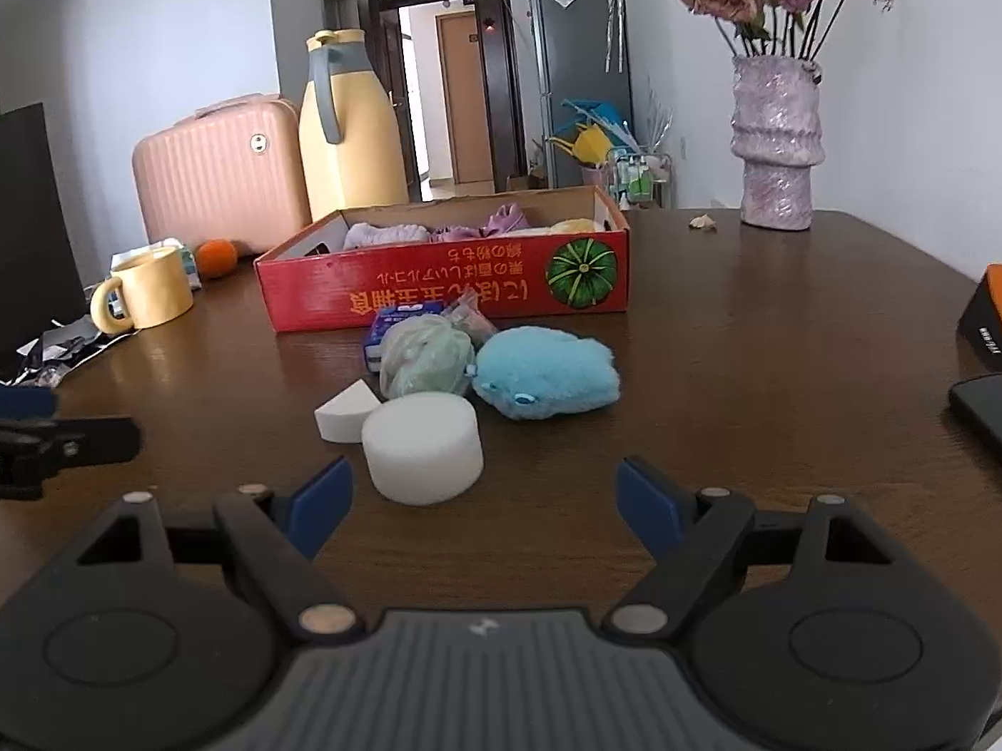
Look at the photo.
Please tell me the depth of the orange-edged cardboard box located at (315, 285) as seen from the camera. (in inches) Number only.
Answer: 17.7
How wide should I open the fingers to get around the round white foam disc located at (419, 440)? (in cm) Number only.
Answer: 5.6
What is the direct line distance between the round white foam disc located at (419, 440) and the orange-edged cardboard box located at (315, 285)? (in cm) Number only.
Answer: 24.9
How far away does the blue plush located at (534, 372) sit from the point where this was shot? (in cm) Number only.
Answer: 30.2
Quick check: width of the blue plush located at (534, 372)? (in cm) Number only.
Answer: 8.2
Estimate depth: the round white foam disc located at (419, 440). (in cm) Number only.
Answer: 25.0
